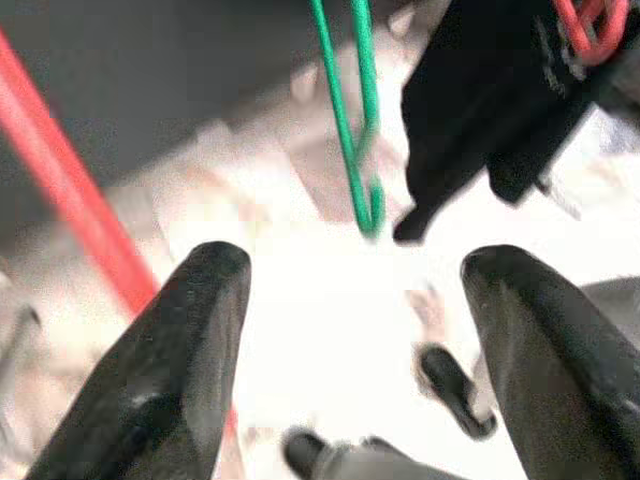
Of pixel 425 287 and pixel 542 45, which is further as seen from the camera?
pixel 425 287

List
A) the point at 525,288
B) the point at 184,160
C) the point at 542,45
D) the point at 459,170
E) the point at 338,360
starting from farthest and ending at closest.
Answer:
the point at 184,160
the point at 338,360
the point at 459,170
the point at 542,45
the point at 525,288

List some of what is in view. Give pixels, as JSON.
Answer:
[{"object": "red bar", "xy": [55, 185]}]

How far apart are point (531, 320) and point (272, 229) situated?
32.34 inches

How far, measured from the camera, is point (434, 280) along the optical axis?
2.896 ft

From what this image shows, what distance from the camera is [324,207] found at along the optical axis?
0.918 meters

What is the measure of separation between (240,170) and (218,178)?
49 millimetres

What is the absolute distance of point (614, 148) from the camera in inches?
44.59

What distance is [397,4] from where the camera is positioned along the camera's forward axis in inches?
34.08

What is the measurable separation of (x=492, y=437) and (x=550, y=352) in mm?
815

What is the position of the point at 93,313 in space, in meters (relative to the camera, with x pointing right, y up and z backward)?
(-0.402, -0.130, -0.778)

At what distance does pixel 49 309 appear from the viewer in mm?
772

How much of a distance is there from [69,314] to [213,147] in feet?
1.405

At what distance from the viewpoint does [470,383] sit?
75.9 centimetres

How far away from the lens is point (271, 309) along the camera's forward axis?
2.662 feet

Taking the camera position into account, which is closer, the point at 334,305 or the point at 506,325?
the point at 506,325

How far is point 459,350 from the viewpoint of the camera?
0.827 meters

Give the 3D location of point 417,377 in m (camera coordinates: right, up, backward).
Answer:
(0.180, -0.253, -0.793)
